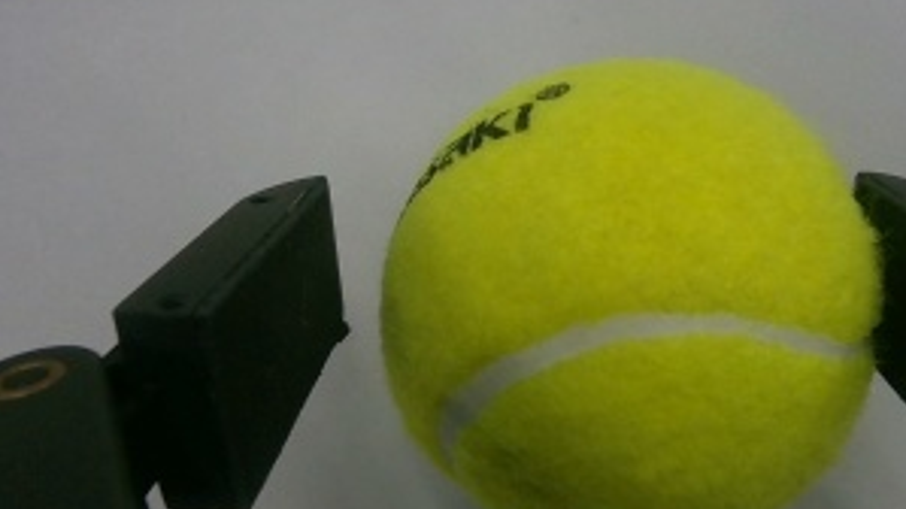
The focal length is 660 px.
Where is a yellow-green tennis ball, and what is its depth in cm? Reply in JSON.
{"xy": [634, 289], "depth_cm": 6.8}
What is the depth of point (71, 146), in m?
0.142
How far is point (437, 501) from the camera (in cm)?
11.9
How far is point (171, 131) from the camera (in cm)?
14.3
